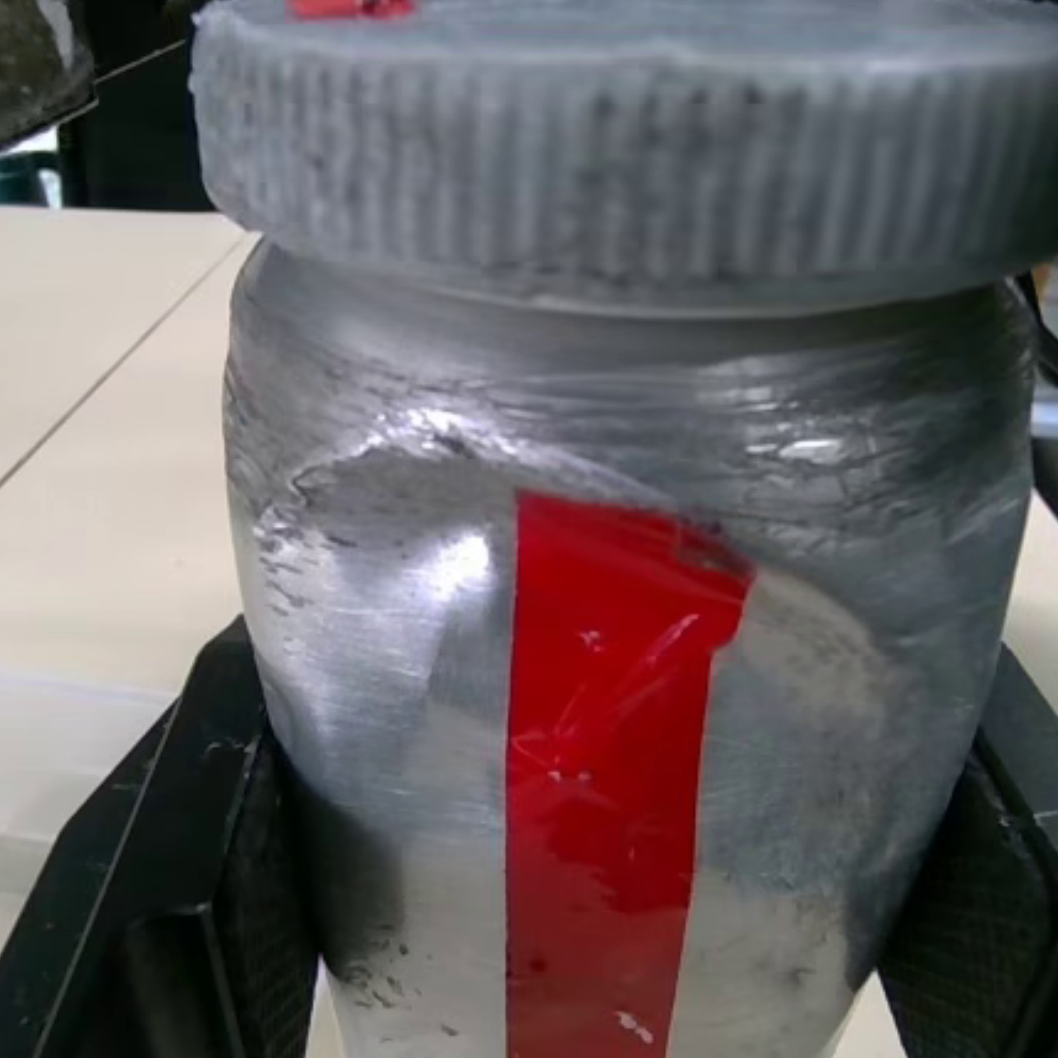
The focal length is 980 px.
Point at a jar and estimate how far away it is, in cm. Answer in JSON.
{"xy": [617, 689], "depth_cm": 5.5}
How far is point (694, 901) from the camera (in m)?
0.06
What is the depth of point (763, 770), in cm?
5.7
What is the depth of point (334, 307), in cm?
5.6
